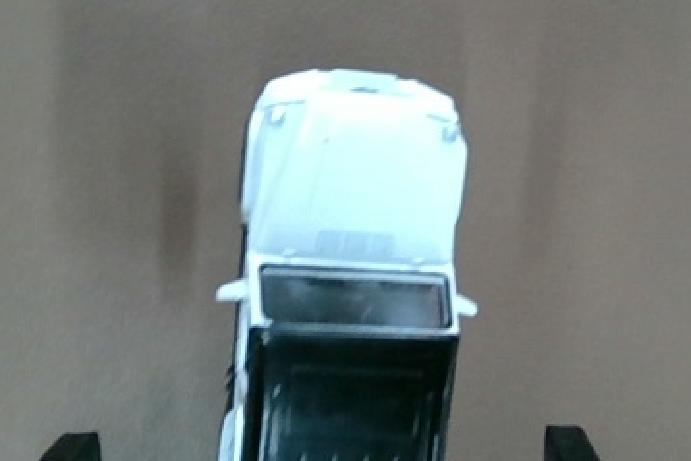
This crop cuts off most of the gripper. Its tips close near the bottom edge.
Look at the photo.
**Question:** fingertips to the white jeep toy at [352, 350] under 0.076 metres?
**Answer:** Yes

